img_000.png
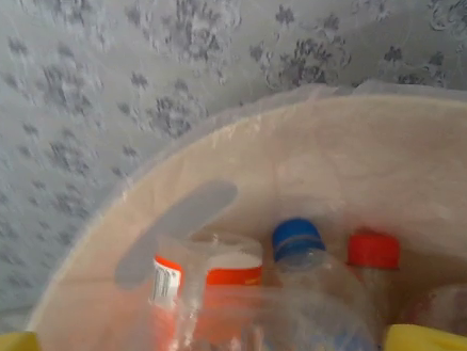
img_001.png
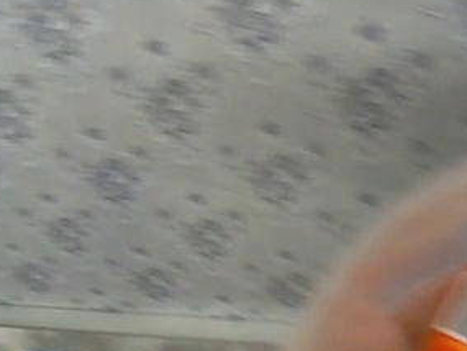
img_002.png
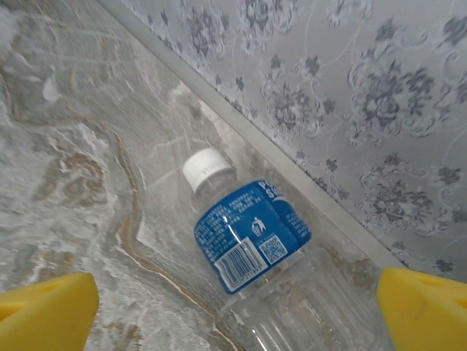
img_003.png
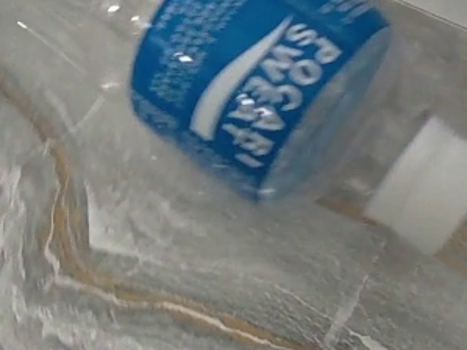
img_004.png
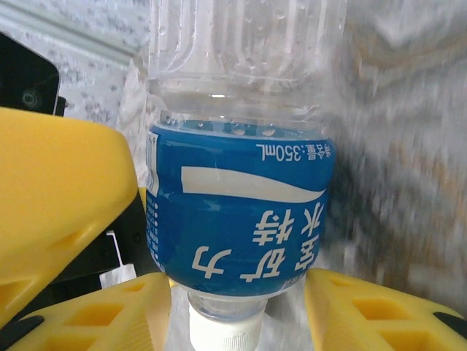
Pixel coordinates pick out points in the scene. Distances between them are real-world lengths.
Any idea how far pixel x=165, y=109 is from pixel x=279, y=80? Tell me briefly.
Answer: 0.037 metres
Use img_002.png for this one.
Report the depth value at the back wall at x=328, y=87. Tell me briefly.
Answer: The back wall at x=328, y=87 sits about 0.207 metres away.
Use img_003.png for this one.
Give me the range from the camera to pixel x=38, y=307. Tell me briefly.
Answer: About 0.192 metres from the camera.
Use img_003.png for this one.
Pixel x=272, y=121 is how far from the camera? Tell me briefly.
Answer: Roughly 0.133 metres.
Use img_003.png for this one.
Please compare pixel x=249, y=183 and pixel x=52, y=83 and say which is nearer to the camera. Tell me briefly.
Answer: Pixel x=249, y=183.
